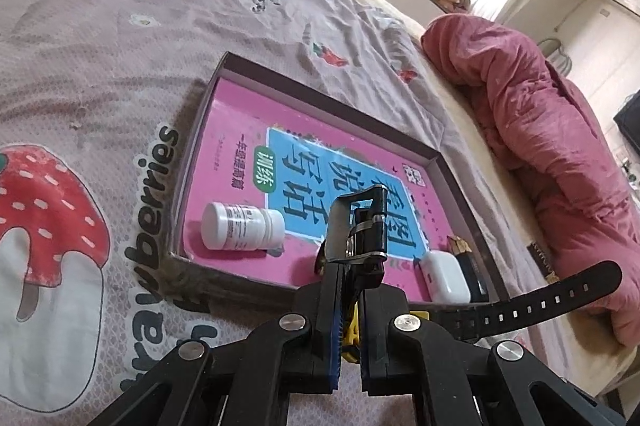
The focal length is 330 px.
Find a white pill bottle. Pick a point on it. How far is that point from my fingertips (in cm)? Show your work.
Where the fingertips would meet: at (352, 258), depth ~ 13.1 cm
White pill bottle: at (243, 227), depth ~ 17.4 cm
Ahead = object depth - fingertip depth = 17.4 - 13.1 = 4.3 cm
Right of the fingertips ~ -6.1 cm
Down from the fingertips ~ -0.4 cm
Total distance = sqrt(ahead**2 + right**2 + down**2) = sqrt(4.3**2 + (-6.1)**2 + (-0.4)**2) = 7.5 cm
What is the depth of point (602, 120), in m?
2.198
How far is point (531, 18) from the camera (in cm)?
286.0
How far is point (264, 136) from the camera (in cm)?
28.3
